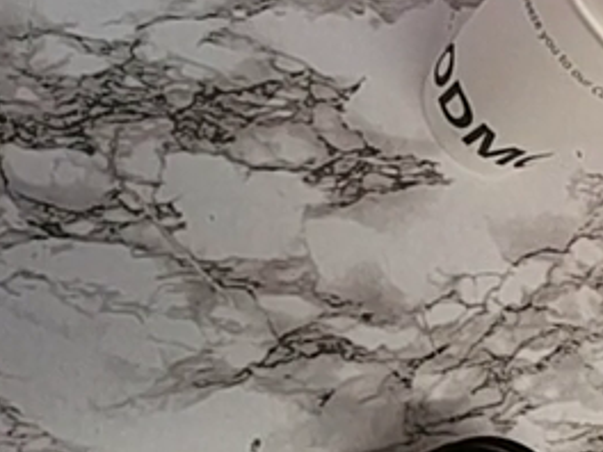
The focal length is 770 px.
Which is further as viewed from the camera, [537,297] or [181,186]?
[537,297]

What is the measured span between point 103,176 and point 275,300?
0.247ft

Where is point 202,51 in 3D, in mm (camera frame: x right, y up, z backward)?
(-40, 70, -301)

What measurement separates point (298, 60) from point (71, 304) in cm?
14.2

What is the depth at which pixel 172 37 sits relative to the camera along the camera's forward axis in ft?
0.977

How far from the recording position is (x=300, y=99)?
12.34 inches

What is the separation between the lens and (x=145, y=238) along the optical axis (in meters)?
0.265

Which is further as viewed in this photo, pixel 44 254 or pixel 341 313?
pixel 341 313

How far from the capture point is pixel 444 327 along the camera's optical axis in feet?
0.994

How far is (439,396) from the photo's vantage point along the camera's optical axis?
292 mm

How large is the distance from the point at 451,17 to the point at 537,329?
0.521 ft

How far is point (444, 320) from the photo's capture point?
30.4 cm

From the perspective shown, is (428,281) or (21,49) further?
(428,281)

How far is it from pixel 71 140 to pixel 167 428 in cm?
10.6

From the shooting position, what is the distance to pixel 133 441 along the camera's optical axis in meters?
0.239

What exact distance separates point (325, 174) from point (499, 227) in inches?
3.36

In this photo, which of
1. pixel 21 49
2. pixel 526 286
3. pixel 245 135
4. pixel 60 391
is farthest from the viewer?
pixel 526 286

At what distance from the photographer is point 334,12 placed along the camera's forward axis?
338mm

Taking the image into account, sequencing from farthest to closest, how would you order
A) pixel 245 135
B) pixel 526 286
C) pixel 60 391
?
pixel 526 286 > pixel 245 135 > pixel 60 391

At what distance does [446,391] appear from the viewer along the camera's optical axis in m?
0.293

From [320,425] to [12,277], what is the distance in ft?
0.386

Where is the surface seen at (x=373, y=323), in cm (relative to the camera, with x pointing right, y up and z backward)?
(2.7, -3.7, -29.1)

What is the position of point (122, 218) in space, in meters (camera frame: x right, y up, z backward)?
(-0.062, 0.003, -0.264)
